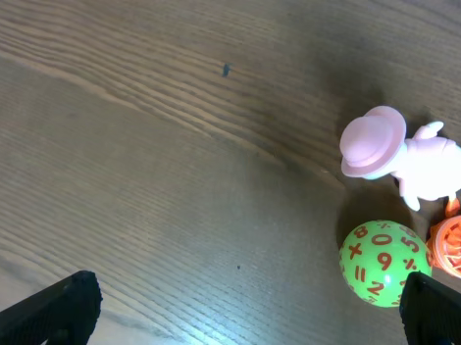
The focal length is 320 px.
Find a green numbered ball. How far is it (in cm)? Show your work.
Position in the image: (383, 250)
Opposite edges: (352, 289), (413, 231)
Span in pixels = sqrt((413 - 352)^2 + (289 - 231)^2) = 84 px
True span: about 6.3 cm
Depth = focal length * true span / span in pixels = 320 * 6.3 / 84 = 24.0 cm
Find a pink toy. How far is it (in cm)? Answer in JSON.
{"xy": [429, 163], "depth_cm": 25.8}
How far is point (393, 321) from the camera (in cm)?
27.4
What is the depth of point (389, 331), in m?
0.273
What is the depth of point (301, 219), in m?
0.296
